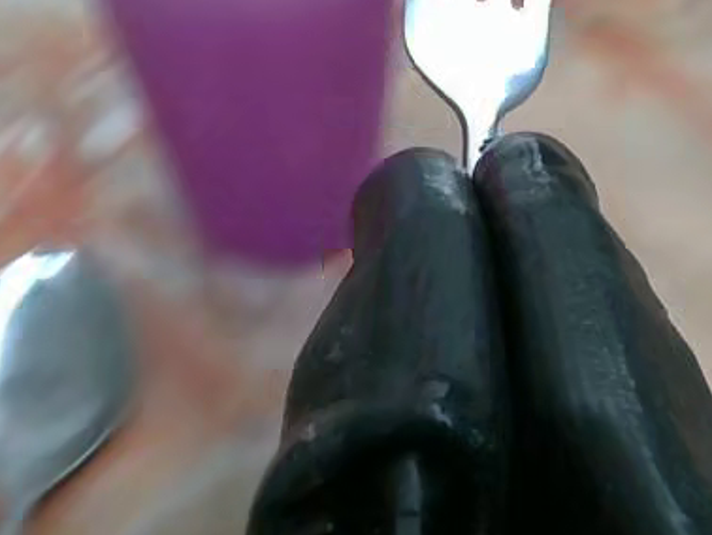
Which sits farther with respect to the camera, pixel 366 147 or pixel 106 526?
pixel 366 147

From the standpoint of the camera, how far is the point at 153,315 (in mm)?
208

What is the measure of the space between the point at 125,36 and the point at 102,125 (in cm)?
10.9

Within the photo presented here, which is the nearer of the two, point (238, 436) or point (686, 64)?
point (238, 436)

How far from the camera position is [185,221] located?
0.237 metres

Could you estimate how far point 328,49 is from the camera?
0.538 feet

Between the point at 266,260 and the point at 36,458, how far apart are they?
0.080 m

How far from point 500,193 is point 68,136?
0.225 meters

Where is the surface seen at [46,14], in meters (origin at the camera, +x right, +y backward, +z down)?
(-0.138, -0.351, -0.114)

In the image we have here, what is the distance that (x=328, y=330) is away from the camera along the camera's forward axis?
73mm

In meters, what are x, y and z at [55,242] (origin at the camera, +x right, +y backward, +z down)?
(-0.087, -0.232, -0.008)

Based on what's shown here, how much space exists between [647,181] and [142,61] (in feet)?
0.531

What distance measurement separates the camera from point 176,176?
0.689 feet

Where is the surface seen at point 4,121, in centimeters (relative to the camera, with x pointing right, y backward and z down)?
(-12.5, -28.3, -5.2)

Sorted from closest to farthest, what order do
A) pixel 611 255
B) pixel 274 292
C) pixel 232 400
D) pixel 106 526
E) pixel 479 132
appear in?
pixel 611 255
pixel 479 132
pixel 106 526
pixel 232 400
pixel 274 292

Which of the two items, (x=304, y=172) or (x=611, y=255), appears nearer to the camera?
(x=611, y=255)

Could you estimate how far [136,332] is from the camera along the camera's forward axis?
0.203m

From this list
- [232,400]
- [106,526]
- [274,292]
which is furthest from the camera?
[274,292]

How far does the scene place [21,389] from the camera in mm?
170

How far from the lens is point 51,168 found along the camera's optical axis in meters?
0.259

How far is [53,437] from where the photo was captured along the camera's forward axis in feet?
0.542

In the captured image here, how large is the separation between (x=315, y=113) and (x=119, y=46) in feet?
0.159
